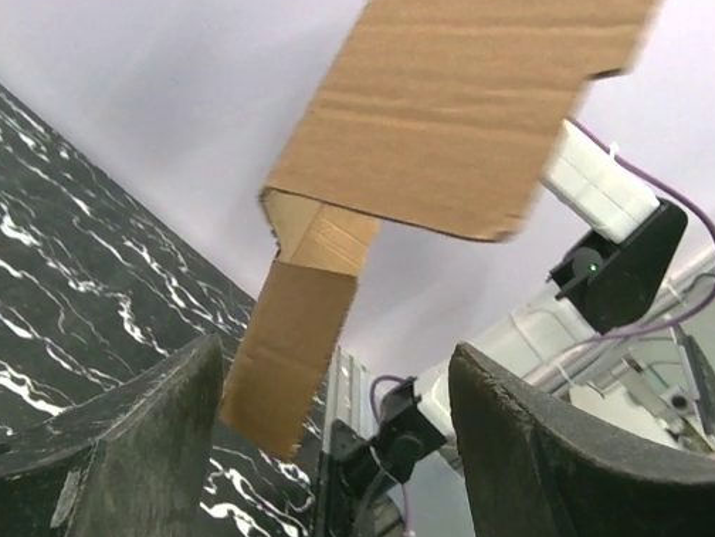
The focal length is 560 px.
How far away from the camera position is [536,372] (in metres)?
0.581

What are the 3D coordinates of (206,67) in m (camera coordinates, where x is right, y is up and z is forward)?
(-0.205, 0.272, 0.752)

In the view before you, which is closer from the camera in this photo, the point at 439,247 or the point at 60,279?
the point at 60,279

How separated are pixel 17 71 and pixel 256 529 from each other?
669mm

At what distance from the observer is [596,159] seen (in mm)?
508

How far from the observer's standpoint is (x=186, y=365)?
11.7cm

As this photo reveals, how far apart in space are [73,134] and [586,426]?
82.0 cm

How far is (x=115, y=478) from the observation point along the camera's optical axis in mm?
77

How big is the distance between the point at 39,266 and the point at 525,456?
55.9 centimetres

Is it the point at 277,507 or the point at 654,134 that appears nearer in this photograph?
the point at 277,507

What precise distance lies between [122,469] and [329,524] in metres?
0.556

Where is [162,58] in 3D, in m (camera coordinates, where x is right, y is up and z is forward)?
(-0.264, 0.283, 0.747)

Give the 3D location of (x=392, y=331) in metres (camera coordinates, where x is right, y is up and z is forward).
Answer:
(0.057, -0.104, 0.917)

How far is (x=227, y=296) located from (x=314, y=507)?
315 millimetres

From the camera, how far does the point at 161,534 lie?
0.097 m

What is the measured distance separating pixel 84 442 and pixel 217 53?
0.756 metres

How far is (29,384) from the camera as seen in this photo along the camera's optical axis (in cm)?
42.7

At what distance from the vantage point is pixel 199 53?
0.746 metres

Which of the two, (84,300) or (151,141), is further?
(151,141)

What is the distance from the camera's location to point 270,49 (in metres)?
0.746

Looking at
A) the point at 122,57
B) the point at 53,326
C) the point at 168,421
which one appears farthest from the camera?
the point at 122,57

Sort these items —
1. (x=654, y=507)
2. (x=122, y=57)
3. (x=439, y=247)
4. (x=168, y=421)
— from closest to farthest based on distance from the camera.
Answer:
(x=654, y=507) → (x=168, y=421) → (x=122, y=57) → (x=439, y=247)

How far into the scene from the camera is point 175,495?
105mm
